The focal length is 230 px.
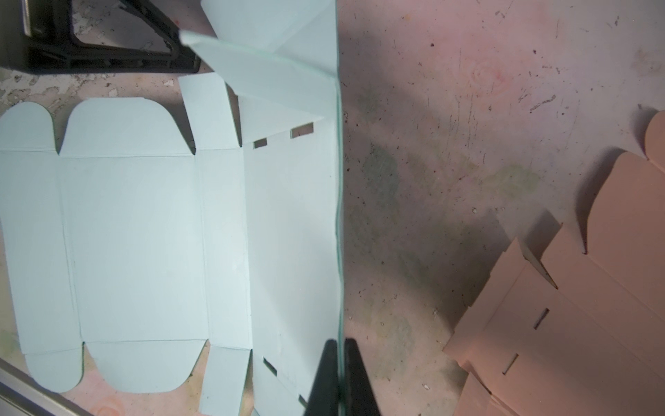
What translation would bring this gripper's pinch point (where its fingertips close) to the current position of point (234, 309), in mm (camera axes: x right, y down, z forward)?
(-80, 16, 88)

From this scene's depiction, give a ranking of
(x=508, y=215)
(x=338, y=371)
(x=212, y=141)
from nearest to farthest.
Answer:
(x=338, y=371)
(x=212, y=141)
(x=508, y=215)

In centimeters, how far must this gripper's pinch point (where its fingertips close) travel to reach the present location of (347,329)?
11.2

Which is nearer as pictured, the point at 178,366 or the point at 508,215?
the point at 178,366

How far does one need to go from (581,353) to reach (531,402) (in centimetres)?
5.9

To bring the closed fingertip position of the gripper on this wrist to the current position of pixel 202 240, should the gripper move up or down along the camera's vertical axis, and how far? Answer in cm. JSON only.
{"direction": "up", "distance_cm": 3.4}

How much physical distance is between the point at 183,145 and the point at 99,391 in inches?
7.78

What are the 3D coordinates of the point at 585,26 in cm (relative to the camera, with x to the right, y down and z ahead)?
(23.1, -16.8, 21.9)

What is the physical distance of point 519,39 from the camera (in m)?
0.217

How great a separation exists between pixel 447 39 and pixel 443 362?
269mm

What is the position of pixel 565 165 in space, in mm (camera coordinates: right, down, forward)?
(205, -45, 212)

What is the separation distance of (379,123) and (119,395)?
30.3 centimetres

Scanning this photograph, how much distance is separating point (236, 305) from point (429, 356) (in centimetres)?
16.4

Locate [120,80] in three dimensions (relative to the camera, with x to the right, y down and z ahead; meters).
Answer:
(-0.186, -0.110, 0.200)

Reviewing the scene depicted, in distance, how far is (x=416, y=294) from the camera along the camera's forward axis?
0.662 feet

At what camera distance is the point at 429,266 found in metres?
0.203

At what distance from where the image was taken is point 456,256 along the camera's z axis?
0.671ft

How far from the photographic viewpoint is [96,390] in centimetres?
18.9

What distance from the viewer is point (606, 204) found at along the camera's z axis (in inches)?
7.77

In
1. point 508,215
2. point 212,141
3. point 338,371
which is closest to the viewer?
point 338,371

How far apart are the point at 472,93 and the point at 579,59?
107 mm

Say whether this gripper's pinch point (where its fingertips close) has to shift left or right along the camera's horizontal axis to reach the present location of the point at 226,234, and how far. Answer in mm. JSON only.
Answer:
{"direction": "left", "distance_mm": 84}

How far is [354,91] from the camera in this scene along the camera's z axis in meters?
0.210

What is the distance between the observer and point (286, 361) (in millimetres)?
142

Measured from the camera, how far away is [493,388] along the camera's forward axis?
19.8 centimetres

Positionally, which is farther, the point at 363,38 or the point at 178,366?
the point at 363,38
